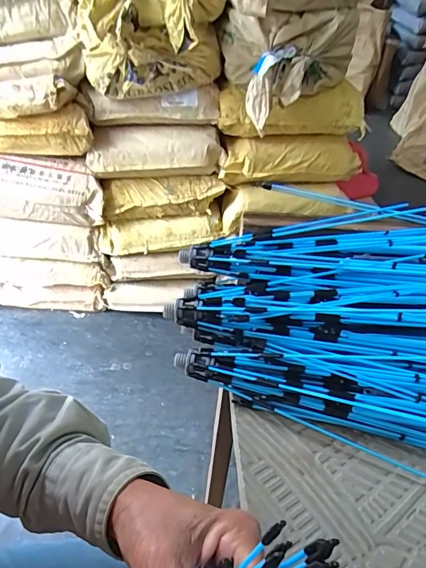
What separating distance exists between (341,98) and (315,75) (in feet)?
0.365

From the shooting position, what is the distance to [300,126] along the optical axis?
1320 millimetres

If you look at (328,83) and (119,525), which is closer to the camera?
(119,525)

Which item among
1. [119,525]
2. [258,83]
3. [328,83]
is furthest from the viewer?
[328,83]

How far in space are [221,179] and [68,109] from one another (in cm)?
47.0

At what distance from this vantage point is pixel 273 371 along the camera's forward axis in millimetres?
368

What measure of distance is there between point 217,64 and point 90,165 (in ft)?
1.461

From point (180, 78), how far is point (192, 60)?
0.052 m

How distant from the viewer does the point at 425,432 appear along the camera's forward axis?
346 mm

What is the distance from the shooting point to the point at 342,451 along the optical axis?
1.139 ft

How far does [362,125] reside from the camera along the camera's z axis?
51.38 inches

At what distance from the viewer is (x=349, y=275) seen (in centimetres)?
41.7

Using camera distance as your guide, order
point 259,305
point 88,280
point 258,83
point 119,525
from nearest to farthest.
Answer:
point 119,525, point 259,305, point 258,83, point 88,280

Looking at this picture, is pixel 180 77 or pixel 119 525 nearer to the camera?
pixel 119 525

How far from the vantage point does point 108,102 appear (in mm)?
1244

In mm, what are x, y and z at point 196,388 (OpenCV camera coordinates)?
(-52, 340, 1309)

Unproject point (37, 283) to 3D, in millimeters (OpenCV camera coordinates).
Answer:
(-613, 14, 1493)

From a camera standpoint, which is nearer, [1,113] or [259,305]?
[259,305]

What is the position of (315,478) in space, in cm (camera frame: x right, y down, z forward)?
(8.2, 15.7, 32.4)

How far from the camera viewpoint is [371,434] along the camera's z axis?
36.2 cm

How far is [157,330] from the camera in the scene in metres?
1.531

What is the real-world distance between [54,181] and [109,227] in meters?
0.208

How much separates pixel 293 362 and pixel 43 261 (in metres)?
1.274
